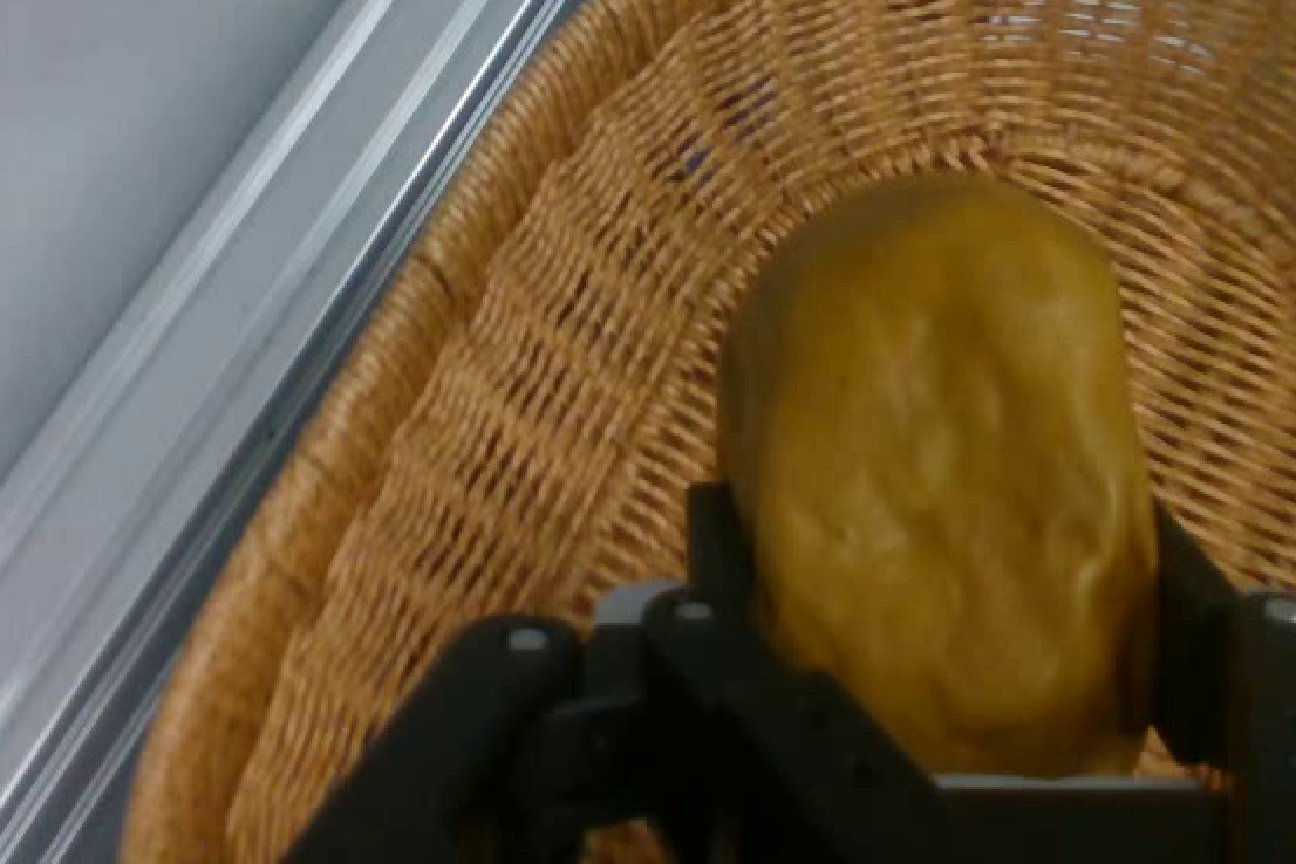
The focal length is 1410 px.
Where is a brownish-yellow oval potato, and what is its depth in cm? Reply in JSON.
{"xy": [931, 460], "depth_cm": 14.6}
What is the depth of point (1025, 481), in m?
0.144
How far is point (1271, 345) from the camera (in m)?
0.342
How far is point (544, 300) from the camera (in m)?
0.335
